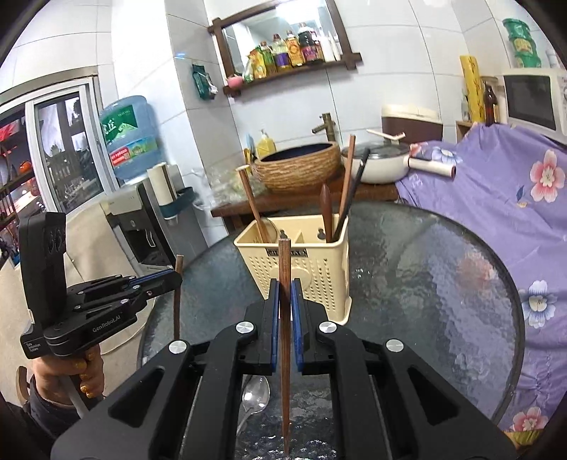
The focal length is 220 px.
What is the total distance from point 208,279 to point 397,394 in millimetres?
510

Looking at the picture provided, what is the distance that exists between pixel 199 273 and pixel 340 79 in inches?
43.32

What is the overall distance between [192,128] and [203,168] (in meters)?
0.198

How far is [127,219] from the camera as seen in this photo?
0.862 m

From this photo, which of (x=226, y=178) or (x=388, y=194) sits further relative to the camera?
(x=226, y=178)

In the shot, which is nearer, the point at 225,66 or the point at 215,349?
the point at 215,349

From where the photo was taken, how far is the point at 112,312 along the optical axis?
0.362 feet

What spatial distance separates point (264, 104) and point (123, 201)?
899 mm

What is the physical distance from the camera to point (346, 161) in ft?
2.563

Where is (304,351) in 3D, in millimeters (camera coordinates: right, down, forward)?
(7, 44, 68)

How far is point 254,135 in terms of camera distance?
1201 millimetres

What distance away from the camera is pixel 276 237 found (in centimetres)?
33.6

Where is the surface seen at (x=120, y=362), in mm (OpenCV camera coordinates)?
(-860, 709, 737)

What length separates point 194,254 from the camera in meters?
1.080

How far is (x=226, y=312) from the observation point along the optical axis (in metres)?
0.387

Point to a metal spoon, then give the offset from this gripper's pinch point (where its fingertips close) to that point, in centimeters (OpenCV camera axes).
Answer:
[256,394], offset (-3.5, 17.2, 8.3)

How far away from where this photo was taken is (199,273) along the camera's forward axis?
1.735ft

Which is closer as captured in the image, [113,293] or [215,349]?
[215,349]
